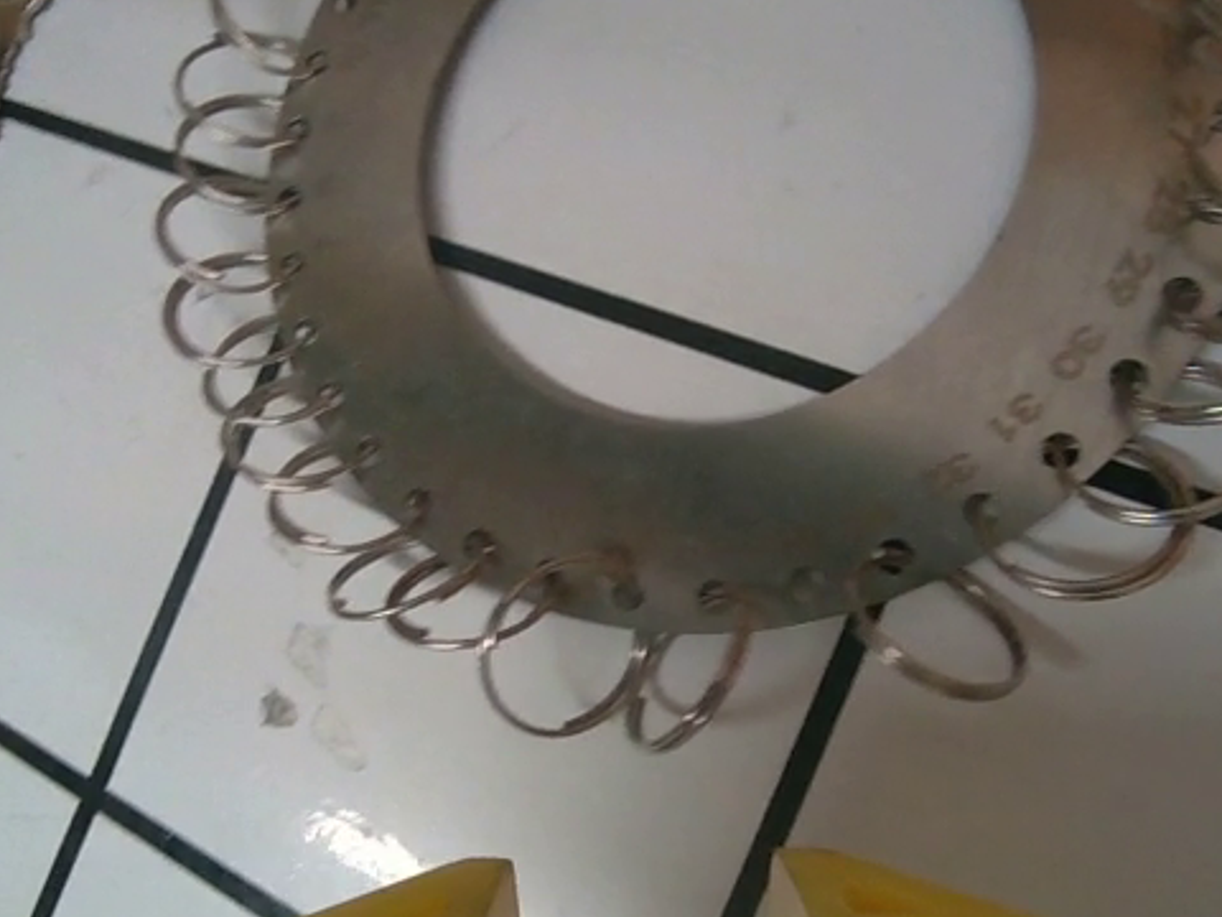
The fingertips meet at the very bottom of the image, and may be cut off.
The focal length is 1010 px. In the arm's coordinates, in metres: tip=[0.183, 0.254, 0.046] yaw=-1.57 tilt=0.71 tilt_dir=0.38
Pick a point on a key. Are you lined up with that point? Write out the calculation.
Key: at (14, 3)
Spot straight below the gripper: (731, 860)
Offset right in the picture ≈ -0.129 m
Offset up in the picture ≈ 0.152 m
Picture right, in the arm's axes = (cos(yaw), sin(yaw)) = (cos(-1.57), sin(-1.57)) = (0.001, -1.000)
Picture up, in the arm's axes = (-sin(yaw), cos(yaw)) = (1.000, 0.001)
Move = offset right * picture right + offset up * picture up = -0.129 * (0.001, -1.000) + 0.152 * (1.000, 0.001) = (0.152, 0.129) m
Target = tip + move = (0.183, 0.254) + (0.152, 0.129) = (0.335, 0.383) m
Length of the move = sqrt(0.152^2 + 0.129^2) = 0.199 m
Lined up (within 0.02 m)? 0.199 >= 0.02, so no
